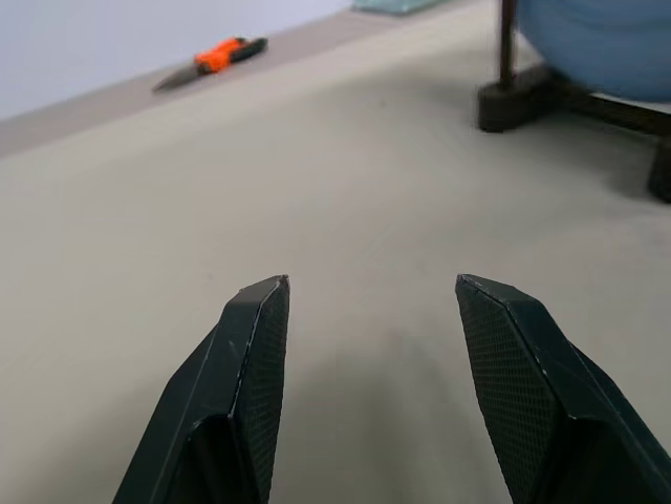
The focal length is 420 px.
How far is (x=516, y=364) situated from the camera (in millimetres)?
70

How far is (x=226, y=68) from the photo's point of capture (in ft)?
1.524

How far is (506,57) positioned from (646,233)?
0.381 ft

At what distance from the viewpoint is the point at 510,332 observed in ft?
0.239

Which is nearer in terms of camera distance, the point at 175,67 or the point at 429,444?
the point at 429,444

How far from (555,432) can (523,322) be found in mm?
18

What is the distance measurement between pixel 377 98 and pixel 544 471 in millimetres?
259

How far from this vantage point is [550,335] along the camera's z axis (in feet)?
0.228

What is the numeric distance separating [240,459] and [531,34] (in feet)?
0.696

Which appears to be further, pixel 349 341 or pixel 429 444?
pixel 349 341

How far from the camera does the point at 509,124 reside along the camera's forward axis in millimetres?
211

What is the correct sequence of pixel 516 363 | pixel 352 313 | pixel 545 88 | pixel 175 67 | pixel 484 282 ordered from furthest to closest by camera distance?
pixel 175 67, pixel 545 88, pixel 352 313, pixel 484 282, pixel 516 363

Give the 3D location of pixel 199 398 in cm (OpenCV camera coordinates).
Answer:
(-2.0, 2.2, 6.1)

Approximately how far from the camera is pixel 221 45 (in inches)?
18.89

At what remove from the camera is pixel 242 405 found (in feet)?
0.203

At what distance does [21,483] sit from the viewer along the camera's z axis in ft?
0.338

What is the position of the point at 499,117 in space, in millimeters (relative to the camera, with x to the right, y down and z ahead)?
(84, -70, 210)

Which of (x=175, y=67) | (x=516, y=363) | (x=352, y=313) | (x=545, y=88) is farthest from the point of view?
(x=175, y=67)

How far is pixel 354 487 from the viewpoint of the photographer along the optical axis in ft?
0.278

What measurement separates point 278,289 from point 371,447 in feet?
0.135

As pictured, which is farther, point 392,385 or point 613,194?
point 613,194

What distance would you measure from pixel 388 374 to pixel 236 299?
0.047 meters

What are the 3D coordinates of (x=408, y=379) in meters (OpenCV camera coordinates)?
(0.018, 0.032, 0.104)
